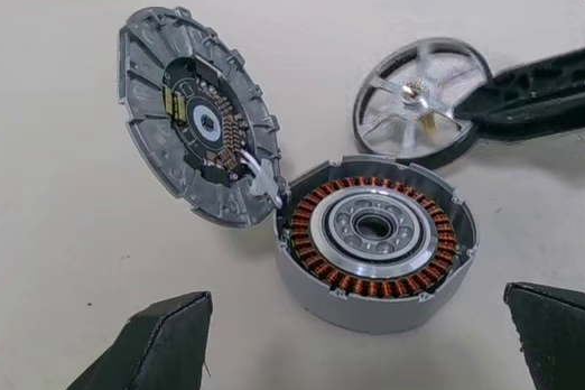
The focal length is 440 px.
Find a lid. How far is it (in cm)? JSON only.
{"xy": [203, 128], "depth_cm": 17.5}
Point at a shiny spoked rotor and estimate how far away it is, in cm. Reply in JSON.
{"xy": [405, 120], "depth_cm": 24.7}
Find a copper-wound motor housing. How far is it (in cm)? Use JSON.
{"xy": [378, 237], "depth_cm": 19.8}
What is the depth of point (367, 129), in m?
0.261
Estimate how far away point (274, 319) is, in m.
0.189
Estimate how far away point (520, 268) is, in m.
0.215
